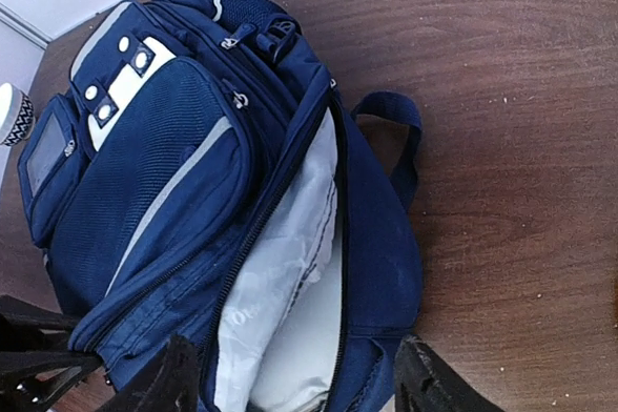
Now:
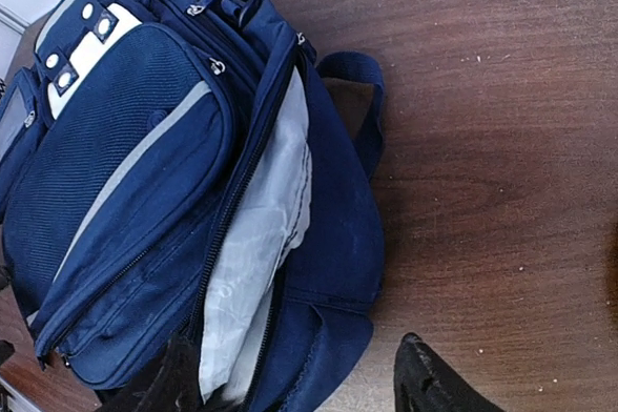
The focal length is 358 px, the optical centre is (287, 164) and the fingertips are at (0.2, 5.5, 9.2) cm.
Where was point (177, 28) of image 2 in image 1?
[209, 62]
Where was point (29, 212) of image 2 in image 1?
[75, 243]
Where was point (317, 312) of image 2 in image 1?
[376, 343]
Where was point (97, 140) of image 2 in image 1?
[134, 174]
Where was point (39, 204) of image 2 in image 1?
[83, 235]
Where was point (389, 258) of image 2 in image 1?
[425, 286]
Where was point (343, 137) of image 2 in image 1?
[379, 173]
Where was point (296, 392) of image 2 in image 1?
out of view
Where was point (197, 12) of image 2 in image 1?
[230, 45]
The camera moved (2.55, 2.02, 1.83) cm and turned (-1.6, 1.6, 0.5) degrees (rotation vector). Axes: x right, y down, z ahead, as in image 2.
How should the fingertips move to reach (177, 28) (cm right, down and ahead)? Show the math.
Same point in image 1: (209, 62)
Lens distortion: too large to triangulate
Depth by eye ≈ 23.8 cm
Right of the camera ≈ -8.0 cm
Down from the camera ≈ -9.8 cm
From the fingertips = (right, down, depth) − fingertips = (-8.0, -9.8, 23.8) − (0.2, 5.5, 9.2) = (-8.2, -15.3, 14.6) cm
Between the fingers? no
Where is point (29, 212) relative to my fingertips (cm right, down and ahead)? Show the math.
Same point in image 1: (75, 243)
Lens distortion: too large to triangulate
Depth by eye ≈ 22.2 cm
Right of the camera ≈ -19.7 cm
Down from the camera ≈ 3.7 cm
From the fingertips = (right, down, depth) − fingertips = (-19.7, 3.7, 22.2) − (0.2, 5.5, 9.2) = (-19.9, -1.8, 13.0) cm
Between the fingers? no
